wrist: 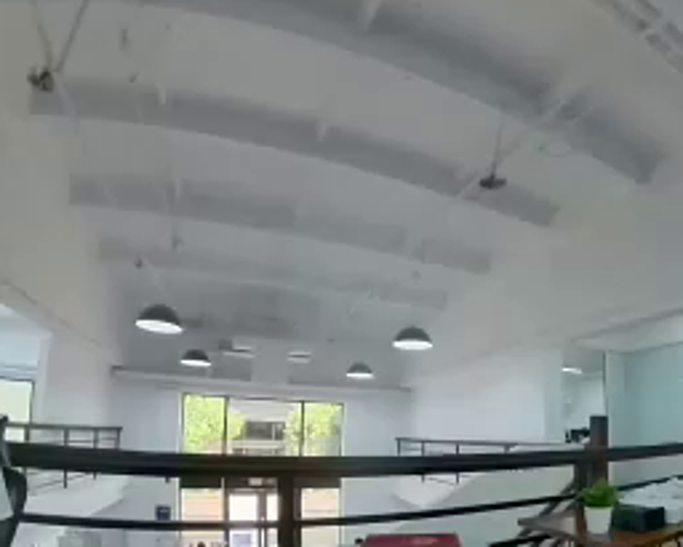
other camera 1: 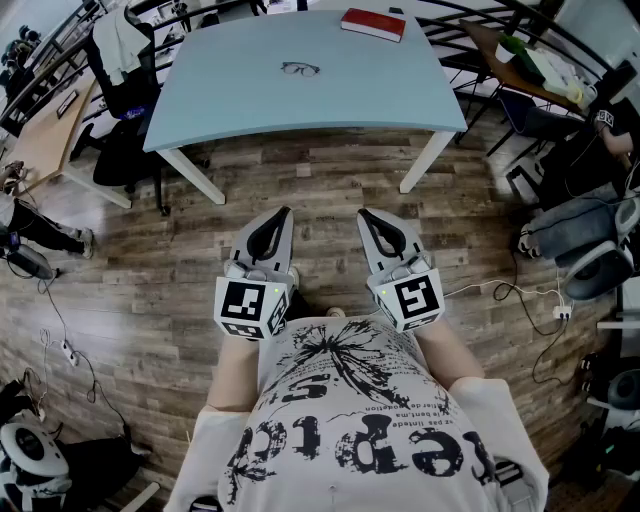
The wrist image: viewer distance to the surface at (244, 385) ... 6.99 m
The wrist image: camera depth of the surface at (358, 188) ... 5.06 m
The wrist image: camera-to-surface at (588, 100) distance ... 3.06 m
